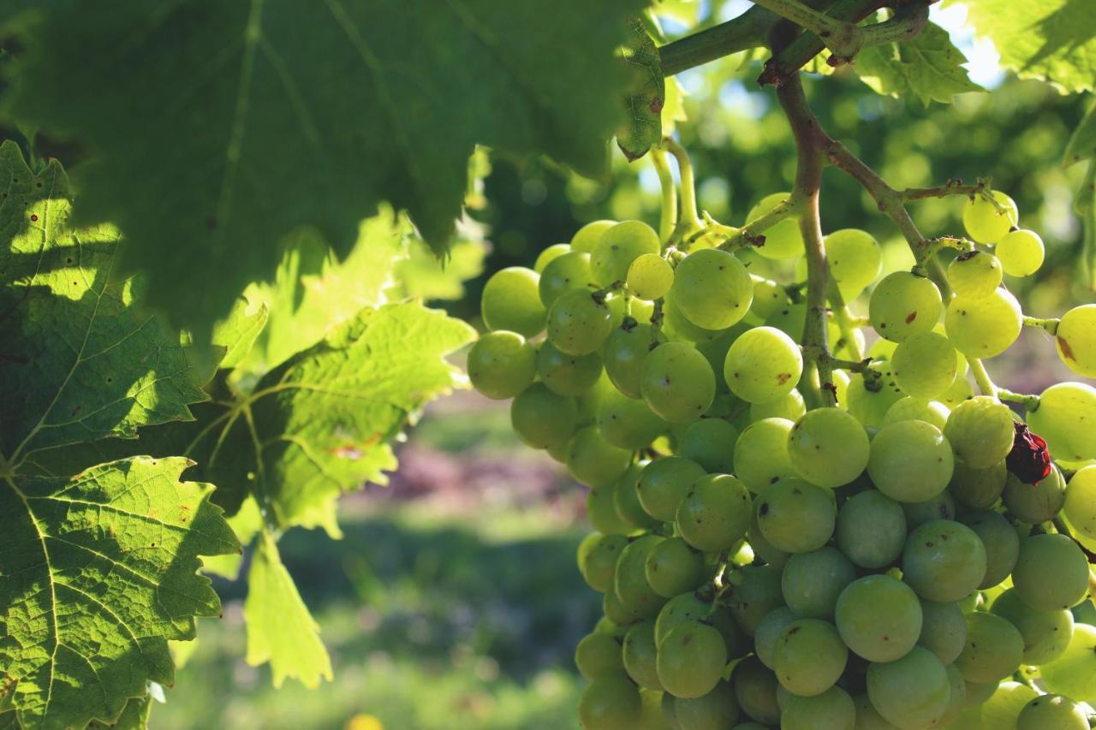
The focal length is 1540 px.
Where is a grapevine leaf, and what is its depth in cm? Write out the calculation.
Location: (282, 621)
Endpoints: (259, 539), (306, 686)
Size in pixels = sqrt((306 - 259)**2 + (686 - 539)**2) = 154 px
Physical size ~ 3.8 cm
Depth = focal length * physical size / size in pixels = 1540 * 3.8 / 154 = 38.0 cm
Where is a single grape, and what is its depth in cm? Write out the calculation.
Location: (763, 365)
Endpoints: (728, 385), (797, 344)
Size in pixels = sqrt((797 - 728)**2 + (385 - 344)**2) = 80 px
Physical size ~ 1.6 cm
Depth = focal length * physical size / size in pixels = 1540 * 1.6 / 80 = 30.8 cm
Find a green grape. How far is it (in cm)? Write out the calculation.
Location: (944, 560)
Endpoints: (902, 557), (985, 563)
Size in pixels = sqrt((985 - 902)**2 + (563 - 557)**2) = 83 px
Physical size ~ 1.5 cm
Depth = focal length * physical size / size in pixels = 1540 * 1.5 / 83 = 27.8 cm
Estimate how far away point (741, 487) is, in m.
0.296
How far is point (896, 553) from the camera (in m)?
0.286
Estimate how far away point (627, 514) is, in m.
0.332
